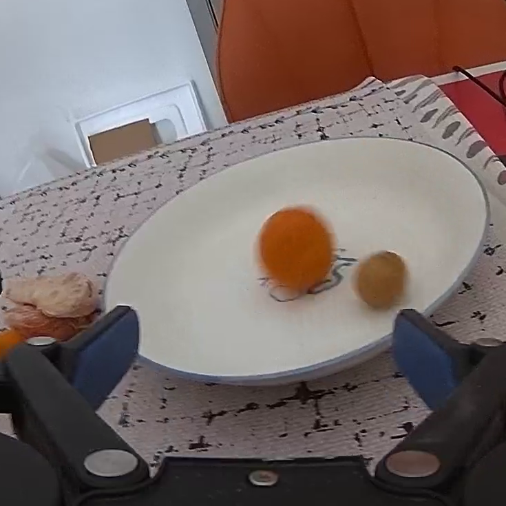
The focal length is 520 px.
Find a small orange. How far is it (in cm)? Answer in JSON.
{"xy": [296, 239], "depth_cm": 26.4}
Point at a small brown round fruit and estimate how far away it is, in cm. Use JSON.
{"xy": [380, 273], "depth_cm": 23.5}
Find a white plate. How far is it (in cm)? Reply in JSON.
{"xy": [212, 317], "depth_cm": 27.3}
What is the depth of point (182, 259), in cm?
31.1
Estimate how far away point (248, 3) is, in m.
0.743
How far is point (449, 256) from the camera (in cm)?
22.7
